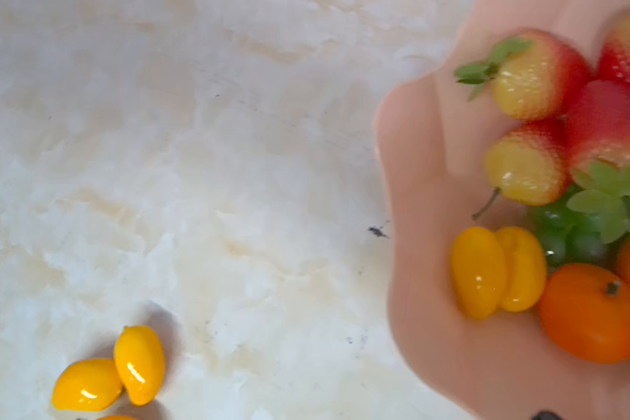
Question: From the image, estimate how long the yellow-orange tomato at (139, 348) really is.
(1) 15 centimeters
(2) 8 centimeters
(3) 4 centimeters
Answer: (3)

